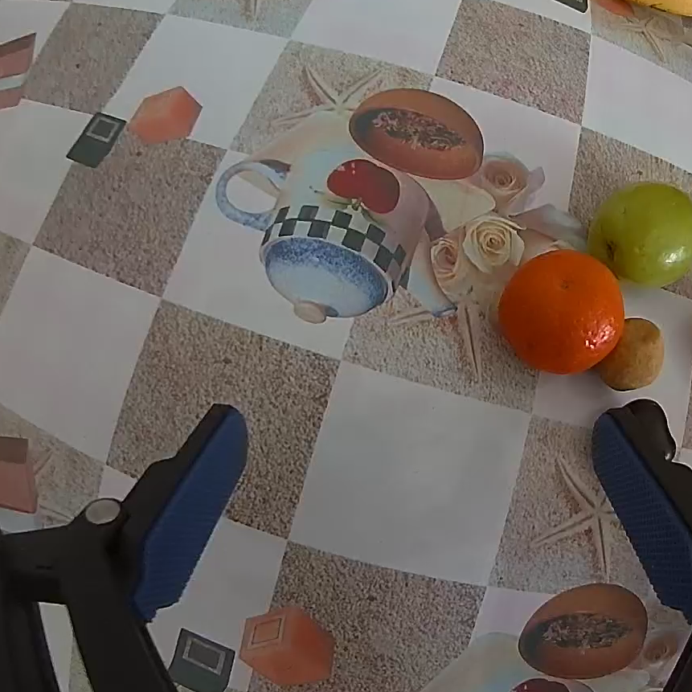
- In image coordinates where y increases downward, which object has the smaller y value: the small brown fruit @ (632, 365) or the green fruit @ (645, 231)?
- the green fruit
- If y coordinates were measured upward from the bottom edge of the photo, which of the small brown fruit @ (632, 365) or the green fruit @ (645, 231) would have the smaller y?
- the small brown fruit
